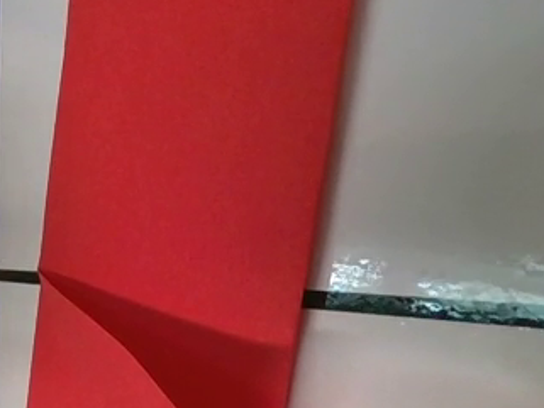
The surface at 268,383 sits 5.7 inches from the camera.
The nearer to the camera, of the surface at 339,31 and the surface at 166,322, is the surface at 339,31.
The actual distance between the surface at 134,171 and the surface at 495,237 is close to 3.7 inches.
